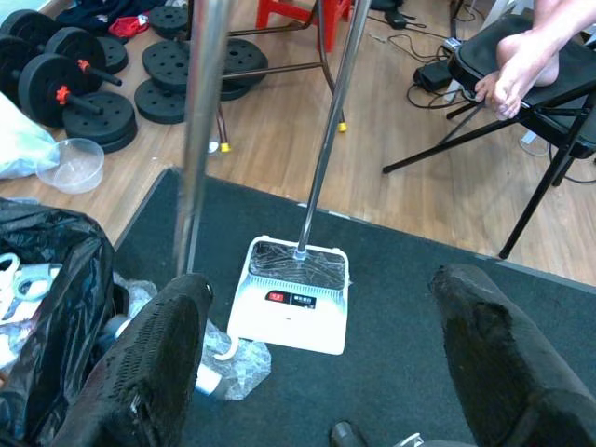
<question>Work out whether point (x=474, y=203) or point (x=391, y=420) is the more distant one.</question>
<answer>point (x=474, y=203)</answer>
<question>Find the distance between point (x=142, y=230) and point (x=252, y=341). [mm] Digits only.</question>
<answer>395</answer>
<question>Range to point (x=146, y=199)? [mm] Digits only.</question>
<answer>994</answer>
